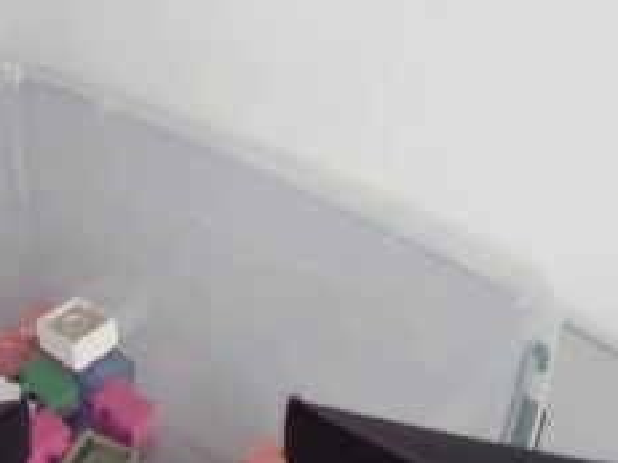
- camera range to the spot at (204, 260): 0.276 meters.
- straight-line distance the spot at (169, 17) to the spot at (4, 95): 0.292 meters.
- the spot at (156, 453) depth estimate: 0.311 meters.
